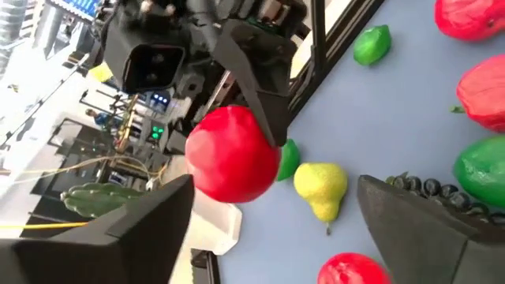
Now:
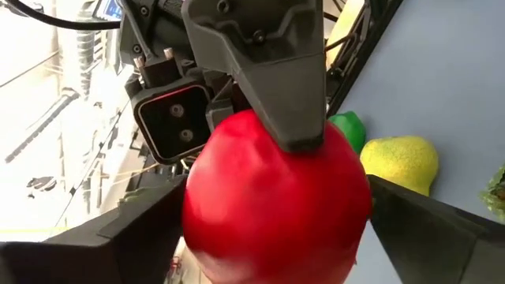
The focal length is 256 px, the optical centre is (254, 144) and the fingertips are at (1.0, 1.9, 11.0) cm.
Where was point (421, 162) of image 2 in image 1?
[335, 182]
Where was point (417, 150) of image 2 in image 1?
[334, 173]
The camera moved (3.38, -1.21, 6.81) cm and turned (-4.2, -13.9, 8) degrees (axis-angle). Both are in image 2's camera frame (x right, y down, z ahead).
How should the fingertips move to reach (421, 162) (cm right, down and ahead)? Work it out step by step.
Same point in image 1: (335, 182)
Lens distortion: small
With the camera's turn undone = (335, 182) rotated by (4.2, 13.9, -8) degrees = (413, 149)
Parallax in y = 149 - 162 = -13 px
Pixels from centre = 149 - 144 = 5 px
Depth = (focal length × move down - pixels from centre × move ahead) / parallax = (256 × (-1.21) - 5 × 6.81) / (-13) = (-309.76 - 34.05) / (-13) = -343.81 / (-13) = 26.4 cm
Right of the camera ≈ 17.4 cm
Down from the camera ≈ 1.9 cm
Offset = (right, down, depth) - fingertips = (17.4, 1.9, 26.4) - (1.0, 1.9, 11.0) = (16.4, 0.0, 15.4) cm
Would the fingertips close on that exact spot? no
